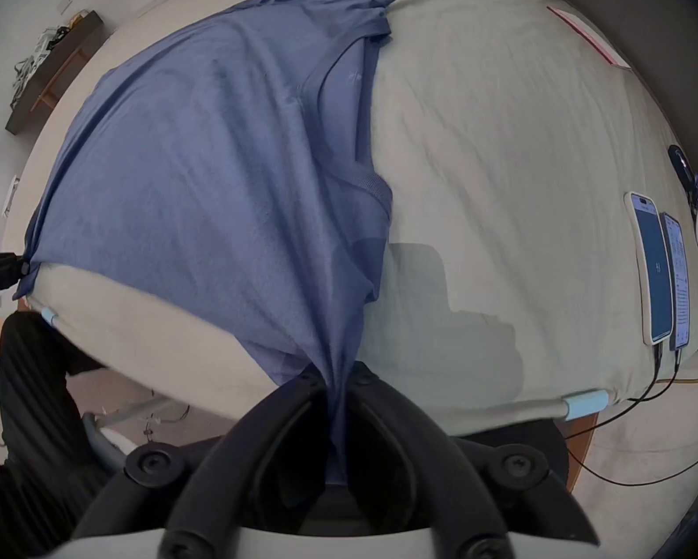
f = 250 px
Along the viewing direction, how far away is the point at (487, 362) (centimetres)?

Its depth is about 14.7 cm.

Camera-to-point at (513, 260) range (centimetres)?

Estimated at 14.8 cm.

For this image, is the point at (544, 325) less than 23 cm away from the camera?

yes

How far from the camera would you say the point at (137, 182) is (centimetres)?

16.0 cm or so.

